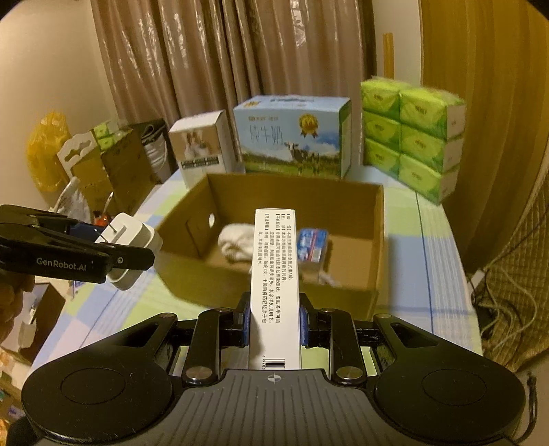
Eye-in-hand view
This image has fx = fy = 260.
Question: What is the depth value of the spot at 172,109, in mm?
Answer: The spot at 172,109 is at a depth of 1464 millimetres.

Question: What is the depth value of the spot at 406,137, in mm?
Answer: The spot at 406,137 is at a depth of 520 millimetres.

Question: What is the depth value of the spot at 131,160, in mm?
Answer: The spot at 131,160 is at a depth of 1249 millimetres.

